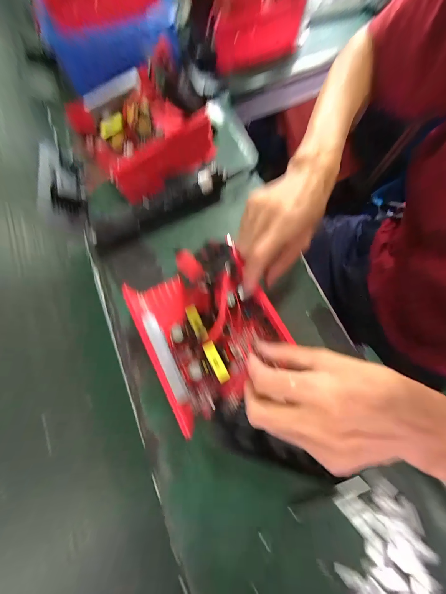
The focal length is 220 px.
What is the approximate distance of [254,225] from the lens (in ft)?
0.74

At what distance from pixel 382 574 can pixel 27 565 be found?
3.372 feet

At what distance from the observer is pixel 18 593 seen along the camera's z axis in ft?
2.00

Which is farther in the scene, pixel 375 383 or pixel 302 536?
pixel 302 536

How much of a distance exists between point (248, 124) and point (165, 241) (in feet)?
1.11

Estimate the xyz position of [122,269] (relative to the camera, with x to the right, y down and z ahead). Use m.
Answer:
(-0.136, -0.038, 0.293)

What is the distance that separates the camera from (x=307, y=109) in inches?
18.44

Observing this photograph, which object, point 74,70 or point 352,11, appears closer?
point 74,70

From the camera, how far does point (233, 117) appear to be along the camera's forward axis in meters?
0.41

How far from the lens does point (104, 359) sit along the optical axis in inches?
14.00

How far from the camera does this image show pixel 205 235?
357 millimetres

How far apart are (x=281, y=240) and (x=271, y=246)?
11mm

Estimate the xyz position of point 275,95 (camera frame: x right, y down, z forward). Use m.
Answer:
(0.101, -0.388, 0.416)

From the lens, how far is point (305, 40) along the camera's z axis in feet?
1.33

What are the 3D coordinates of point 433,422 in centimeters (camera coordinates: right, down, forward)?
(14.5, 8.6, 14.9)

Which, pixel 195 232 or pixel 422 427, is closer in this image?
pixel 422 427

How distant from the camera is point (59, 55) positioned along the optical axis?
0.34m

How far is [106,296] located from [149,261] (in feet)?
0.25

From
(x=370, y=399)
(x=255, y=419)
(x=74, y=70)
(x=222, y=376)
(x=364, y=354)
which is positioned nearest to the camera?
(x=370, y=399)

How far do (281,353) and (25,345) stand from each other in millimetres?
371

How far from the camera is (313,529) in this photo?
230 millimetres

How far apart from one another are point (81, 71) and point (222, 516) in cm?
66.4

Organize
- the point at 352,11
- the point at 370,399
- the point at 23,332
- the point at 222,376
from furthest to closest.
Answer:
1. the point at 352,11
2. the point at 23,332
3. the point at 222,376
4. the point at 370,399
